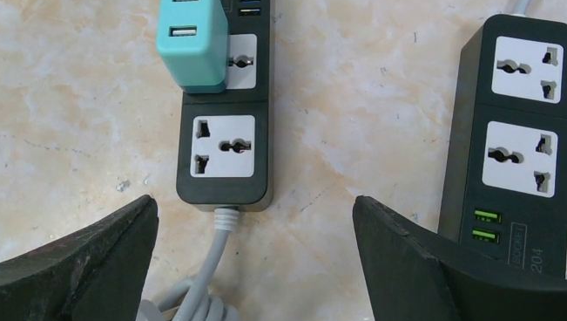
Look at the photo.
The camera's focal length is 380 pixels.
closest to lens, the spot at [360, 31] or the spot at [50, 304]: spot at [50, 304]
viewer distance to the spot at [346, 117] (cm): 23.3
the spot at [425, 119] observed depth (cm): 23.0
range the spot at [50, 304] to the spot at [518, 155] (cm): 20.8
